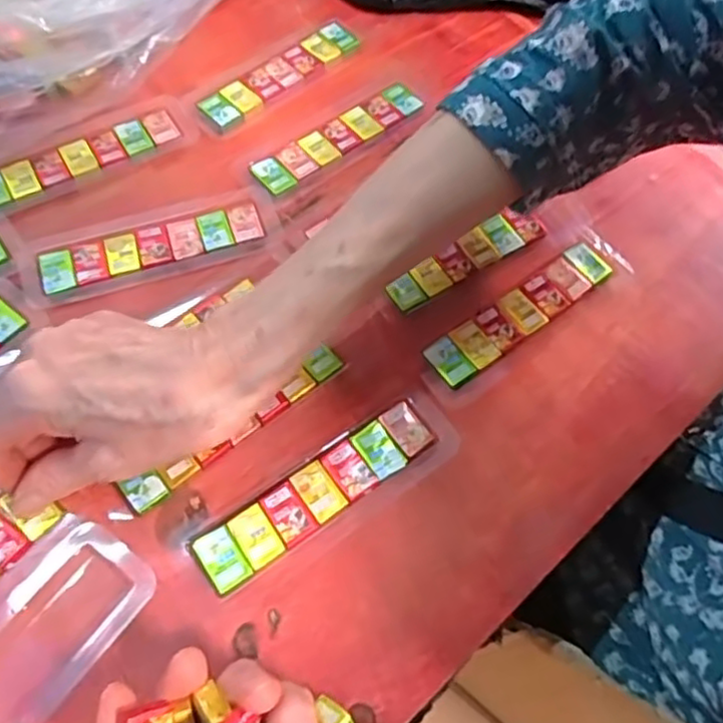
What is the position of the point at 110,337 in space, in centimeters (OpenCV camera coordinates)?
(-10.3, -1.0, 27.7)

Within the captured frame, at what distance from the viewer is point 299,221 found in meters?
0.388

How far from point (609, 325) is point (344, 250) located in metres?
0.165

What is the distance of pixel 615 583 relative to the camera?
0.408 meters

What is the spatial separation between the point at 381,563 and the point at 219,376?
0.366 feet

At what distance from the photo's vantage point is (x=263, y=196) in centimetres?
38.9

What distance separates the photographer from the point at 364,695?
281 mm

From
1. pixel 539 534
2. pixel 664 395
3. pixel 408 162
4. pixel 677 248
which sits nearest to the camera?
pixel 408 162

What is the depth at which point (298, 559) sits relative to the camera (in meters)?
0.300

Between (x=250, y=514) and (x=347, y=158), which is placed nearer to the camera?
(x=250, y=514)

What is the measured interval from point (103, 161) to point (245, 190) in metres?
0.085

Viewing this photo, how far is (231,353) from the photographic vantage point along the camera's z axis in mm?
270

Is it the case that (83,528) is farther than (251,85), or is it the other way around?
(251,85)

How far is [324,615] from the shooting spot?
293 mm

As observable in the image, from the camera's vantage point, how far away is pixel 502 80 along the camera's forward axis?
0.276m

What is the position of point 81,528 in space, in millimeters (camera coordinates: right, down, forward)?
(-124, 74, 301)

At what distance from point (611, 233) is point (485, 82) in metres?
0.156

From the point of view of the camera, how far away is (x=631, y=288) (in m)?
0.372

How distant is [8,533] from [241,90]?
288 mm

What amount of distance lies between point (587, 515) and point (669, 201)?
0.212m

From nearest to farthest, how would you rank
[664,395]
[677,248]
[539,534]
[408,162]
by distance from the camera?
[408,162] → [539,534] → [664,395] → [677,248]

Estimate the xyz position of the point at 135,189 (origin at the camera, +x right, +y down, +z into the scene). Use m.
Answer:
(-0.130, -0.100, 0.387)
